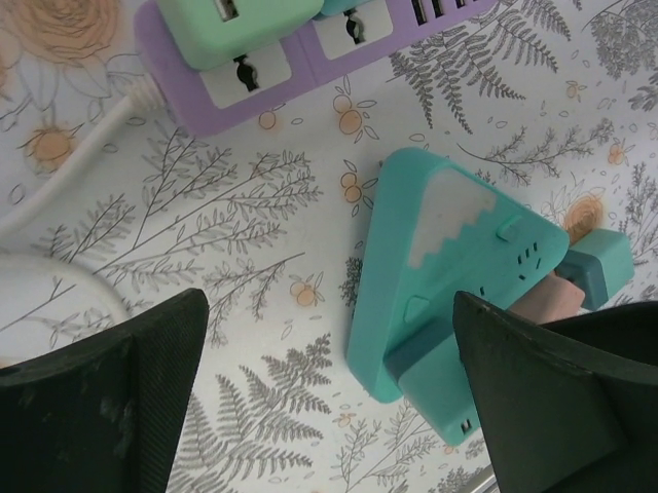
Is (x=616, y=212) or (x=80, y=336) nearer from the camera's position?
(x=80, y=336)

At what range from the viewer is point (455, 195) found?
182mm

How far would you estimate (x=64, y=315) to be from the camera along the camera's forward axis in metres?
0.179

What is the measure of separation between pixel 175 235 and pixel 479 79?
186 millimetres

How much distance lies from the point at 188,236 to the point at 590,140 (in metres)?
0.268

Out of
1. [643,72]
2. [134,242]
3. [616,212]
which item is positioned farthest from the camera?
[616,212]

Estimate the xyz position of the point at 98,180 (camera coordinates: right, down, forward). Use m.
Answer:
(-0.097, -0.029, 0.171)

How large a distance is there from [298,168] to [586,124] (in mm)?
204

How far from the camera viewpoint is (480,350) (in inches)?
4.76

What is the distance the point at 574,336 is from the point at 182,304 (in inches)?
5.67

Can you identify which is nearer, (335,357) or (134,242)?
(134,242)

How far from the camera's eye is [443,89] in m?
0.221

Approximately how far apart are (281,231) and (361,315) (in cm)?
6.1

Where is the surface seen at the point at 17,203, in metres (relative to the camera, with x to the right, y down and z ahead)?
(-0.125, -0.018, 0.163)

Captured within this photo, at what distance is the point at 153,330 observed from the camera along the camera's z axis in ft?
0.343

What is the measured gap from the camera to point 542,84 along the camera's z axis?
0.245 m

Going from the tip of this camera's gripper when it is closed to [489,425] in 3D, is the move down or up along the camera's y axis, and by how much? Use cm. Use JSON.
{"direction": "down", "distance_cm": 3.2}

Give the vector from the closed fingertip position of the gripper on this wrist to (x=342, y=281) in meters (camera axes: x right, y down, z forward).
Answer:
(0.009, 0.001, 0.078)

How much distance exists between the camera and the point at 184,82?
147 millimetres

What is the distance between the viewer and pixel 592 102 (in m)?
0.264

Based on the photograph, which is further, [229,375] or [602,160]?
[602,160]

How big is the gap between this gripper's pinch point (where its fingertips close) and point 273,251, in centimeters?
6.7

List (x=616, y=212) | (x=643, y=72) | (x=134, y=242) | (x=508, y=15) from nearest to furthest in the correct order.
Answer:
(x=134, y=242)
(x=508, y=15)
(x=643, y=72)
(x=616, y=212)

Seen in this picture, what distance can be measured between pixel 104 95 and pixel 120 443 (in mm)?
138

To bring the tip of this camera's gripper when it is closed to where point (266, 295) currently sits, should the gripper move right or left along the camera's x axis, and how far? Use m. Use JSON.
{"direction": "left", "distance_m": 0.032}

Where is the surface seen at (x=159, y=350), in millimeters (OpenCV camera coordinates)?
(-45, 28, 108)

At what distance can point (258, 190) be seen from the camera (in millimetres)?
197
